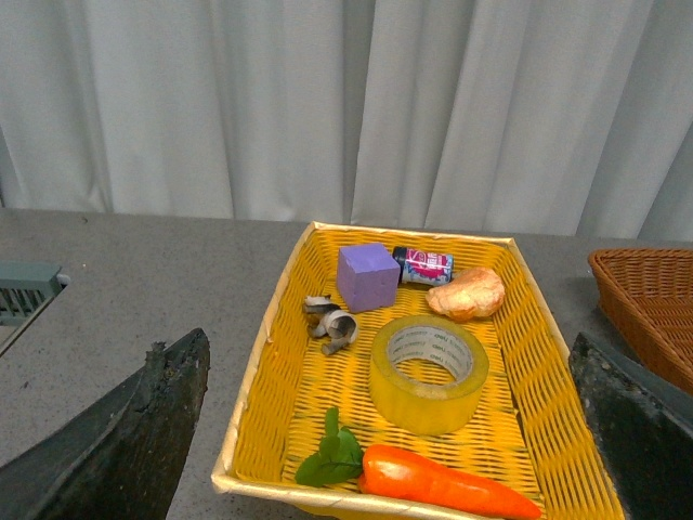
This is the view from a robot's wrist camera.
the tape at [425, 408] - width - 10 centimeters
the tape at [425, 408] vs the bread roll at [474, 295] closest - the tape
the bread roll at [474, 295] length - 9 centimeters
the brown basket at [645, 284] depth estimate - 58 centimeters
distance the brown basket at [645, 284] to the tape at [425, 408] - 41 centimeters
